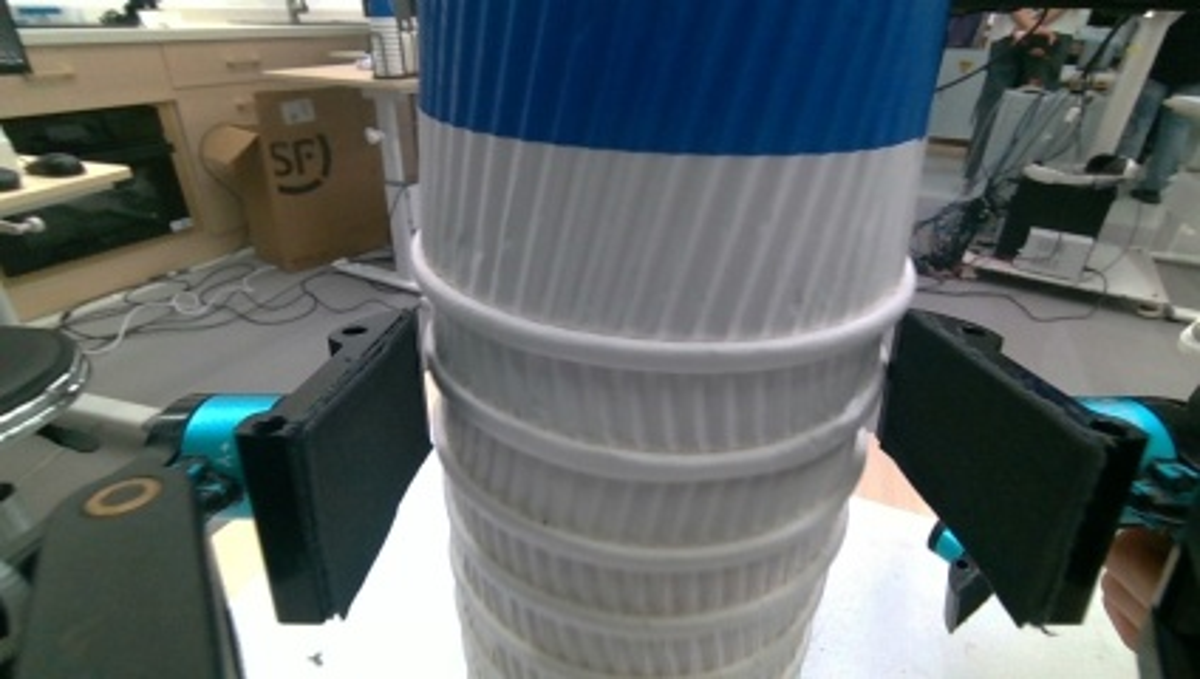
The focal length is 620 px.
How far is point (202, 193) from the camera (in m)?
2.319
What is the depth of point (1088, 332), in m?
2.098
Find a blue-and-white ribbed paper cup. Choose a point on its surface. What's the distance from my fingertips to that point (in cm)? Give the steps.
Where the fingertips would meet: at (652, 379), depth ≈ 11.4 cm
Blue-and-white ribbed paper cup: at (672, 145), depth ≈ 5.4 cm
Ahead = object depth - fingertip depth = 5.4 - 11.4 = -6.0 cm
Right of the fingertips ≈ -0.3 cm
Down from the fingertips ≈ -2.4 cm
Total distance = √(ahead² + right² + down²) = √((-6.0)² + (-0.3)² + (-2.4)²) = 6.5 cm
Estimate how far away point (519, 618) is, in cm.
8.7
